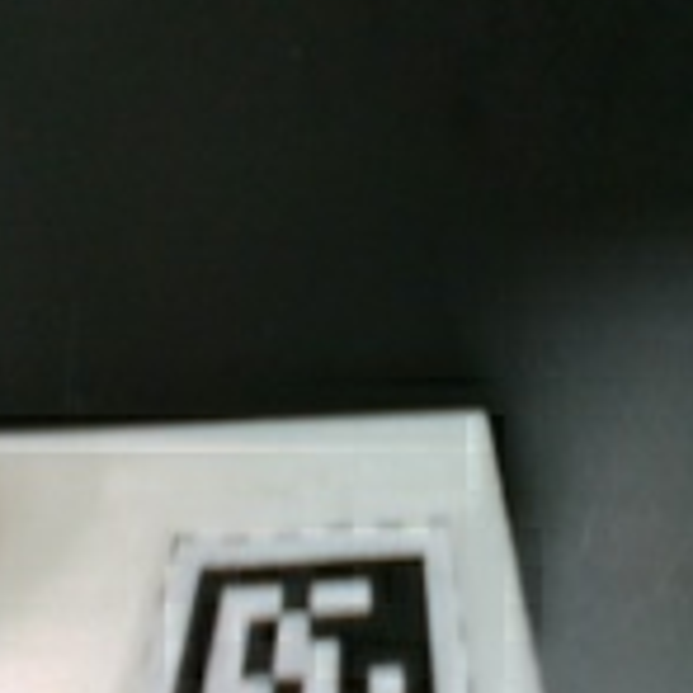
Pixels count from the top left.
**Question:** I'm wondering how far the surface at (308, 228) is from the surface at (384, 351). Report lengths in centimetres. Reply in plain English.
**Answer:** Straight-line distance, the surface at (384, 351) to the surface at (308, 228): 1.2 centimetres.

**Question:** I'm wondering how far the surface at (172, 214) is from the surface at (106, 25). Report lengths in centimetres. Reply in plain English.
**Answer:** Straight-line distance, the surface at (106, 25) to the surface at (172, 214): 1.2 centimetres.

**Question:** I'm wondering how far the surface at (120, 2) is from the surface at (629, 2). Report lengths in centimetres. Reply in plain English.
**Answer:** Straight-line distance, the surface at (629, 2) to the surface at (120, 2): 5.3 centimetres.

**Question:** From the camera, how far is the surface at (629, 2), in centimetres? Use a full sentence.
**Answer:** The surface at (629, 2) appears at a camera distance of 7.8 centimetres.

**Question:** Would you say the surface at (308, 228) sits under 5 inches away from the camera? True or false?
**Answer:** true

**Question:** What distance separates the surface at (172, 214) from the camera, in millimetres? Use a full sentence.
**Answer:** The camera is separated from the surface at (172, 214) by 84 millimetres.

